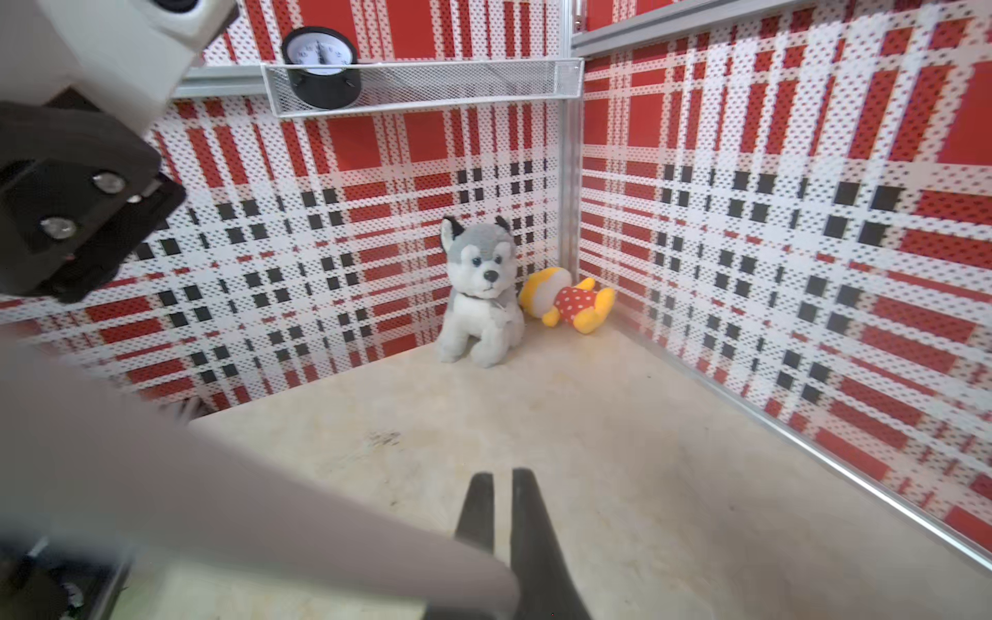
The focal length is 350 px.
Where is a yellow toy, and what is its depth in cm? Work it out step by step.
Pixel: (553, 300)
Opposite edges: (523, 286), (607, 314)
Apparent size = √((607 − 523)² + (314 − 286)²) = 89 px
Physical size ≈ 17.1 cm
Depth = focal length × physical size / apparent size = 350 × 17.1 / 89 = 67.2 cm
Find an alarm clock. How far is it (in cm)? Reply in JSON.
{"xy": [328, 89], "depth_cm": 43.0}
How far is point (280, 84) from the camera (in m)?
0.422
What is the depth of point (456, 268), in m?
0.539
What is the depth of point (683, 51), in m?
0.476
